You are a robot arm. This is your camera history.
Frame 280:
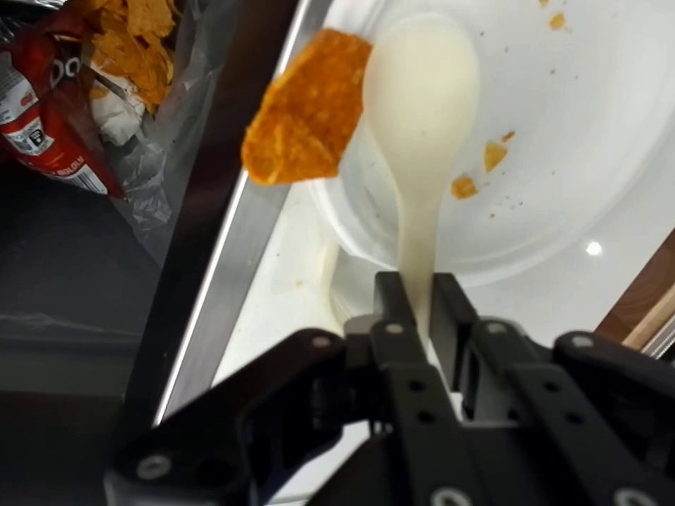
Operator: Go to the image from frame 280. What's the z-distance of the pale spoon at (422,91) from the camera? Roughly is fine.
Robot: Roughly 17 cm
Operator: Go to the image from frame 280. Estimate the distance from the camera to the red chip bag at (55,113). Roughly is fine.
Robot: Roughly 37 cm
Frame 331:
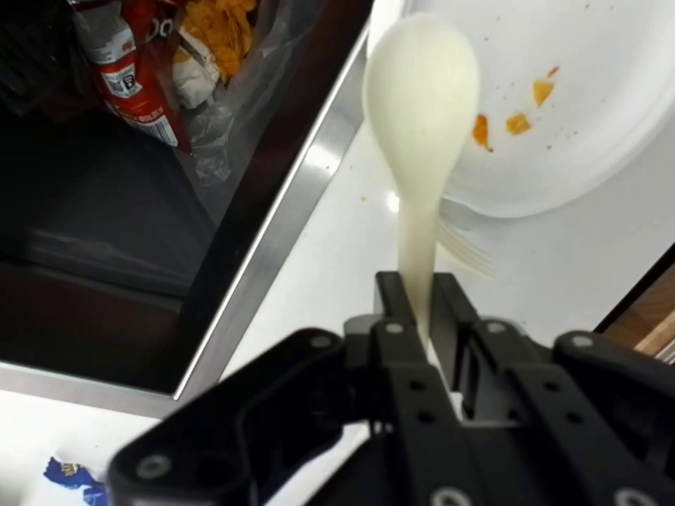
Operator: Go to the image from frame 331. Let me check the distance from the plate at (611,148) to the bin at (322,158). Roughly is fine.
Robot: Roughly 14 cm
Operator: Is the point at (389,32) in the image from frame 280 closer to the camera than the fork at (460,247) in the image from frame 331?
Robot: Yes
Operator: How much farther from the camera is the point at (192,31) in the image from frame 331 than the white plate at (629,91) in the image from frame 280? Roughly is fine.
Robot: 27 cm
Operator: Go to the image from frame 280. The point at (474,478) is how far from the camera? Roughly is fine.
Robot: Roughly 7 cm
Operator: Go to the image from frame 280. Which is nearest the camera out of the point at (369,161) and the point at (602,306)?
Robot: The point at (369,161)
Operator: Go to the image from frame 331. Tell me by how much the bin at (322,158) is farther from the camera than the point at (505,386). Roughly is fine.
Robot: Roughly 12 cm
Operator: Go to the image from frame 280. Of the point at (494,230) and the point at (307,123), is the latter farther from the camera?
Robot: No
